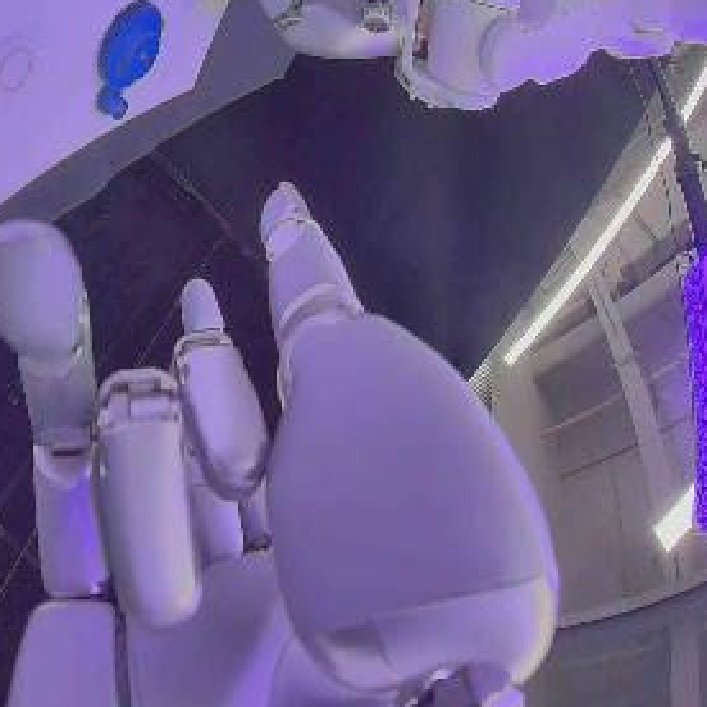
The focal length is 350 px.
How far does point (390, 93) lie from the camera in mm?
894

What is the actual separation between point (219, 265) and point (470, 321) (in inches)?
36.31

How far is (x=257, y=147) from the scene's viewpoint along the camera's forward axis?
0.919 meters

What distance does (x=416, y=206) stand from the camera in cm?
106.9

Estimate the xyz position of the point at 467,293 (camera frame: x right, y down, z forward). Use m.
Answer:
(0.424, -0.175, 1.243)

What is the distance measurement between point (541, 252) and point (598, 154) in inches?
14.85

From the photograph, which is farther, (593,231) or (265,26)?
(593,231)

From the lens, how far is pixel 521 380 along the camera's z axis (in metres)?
2.551

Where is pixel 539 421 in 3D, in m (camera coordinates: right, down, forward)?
(1.541, 0.447, 2.646)

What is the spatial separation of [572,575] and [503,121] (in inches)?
99.61

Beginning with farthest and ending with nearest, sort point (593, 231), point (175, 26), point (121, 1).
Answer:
point (593, 231) → point (175, 26) → point (121, 1)

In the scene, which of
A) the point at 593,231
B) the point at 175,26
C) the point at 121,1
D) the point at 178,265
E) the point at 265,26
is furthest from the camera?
the point at 593,231

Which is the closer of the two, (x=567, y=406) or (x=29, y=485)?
(x=29, y=485)

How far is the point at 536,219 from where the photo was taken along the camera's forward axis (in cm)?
113.6

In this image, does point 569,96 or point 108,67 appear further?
point 569,96

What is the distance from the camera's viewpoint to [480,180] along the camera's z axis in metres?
1.051

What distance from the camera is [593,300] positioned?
2.507 metres

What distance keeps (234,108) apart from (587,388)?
9.763 feet

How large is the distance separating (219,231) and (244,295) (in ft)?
0.601

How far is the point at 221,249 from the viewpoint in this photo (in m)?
0.981

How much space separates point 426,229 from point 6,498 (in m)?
1.262

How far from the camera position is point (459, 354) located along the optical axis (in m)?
1.372

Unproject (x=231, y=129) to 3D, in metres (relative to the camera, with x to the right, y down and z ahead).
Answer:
(-0.343, -0.528, 0.880)
